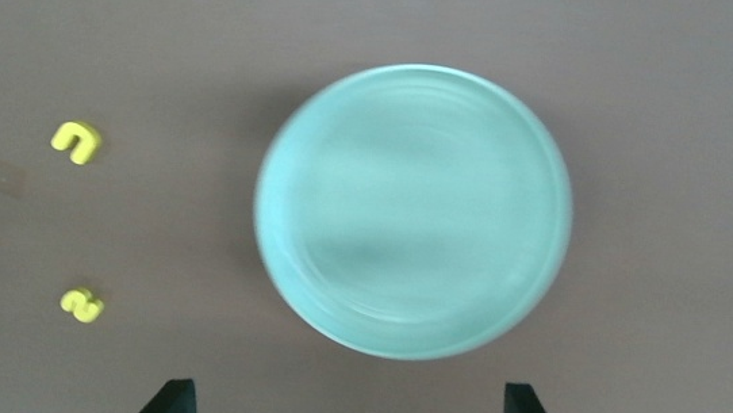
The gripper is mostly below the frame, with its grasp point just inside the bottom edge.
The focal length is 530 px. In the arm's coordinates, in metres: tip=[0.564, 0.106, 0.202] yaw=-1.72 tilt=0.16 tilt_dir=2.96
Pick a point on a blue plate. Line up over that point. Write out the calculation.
Blue plate: pixel (411, 199)
Spot straight below the gripper: (372, 213)
Gap right in the image ≈ 0.027 m
Gap up in the image ≈ 0.010 m
Image right, in the arm's axes = (cos(yaw), sin(yaw)) = (cos(-1.72), sin(-1.72)) = (-0.149, -0.989)
Image up, in the arm's axes = (-sin(yaw), cos(yaw)) = (0.989, -0.149)
Move = gap right * image right + gap up * image up = 0.027 * (-0.149, -0.989) + 0.010 * (0.989, -0.149) = (0.006, -0.028) m
Target = tip + move = (0.564, 0.106) + (0.006, -0.028) = (0.570, 0.078) m
Distance to move = sqrt(0.006^2 + (-0.028)^2) = 0.029 m
Already lined up (within 0.02 m)? 0.029 >= 0.02, so no
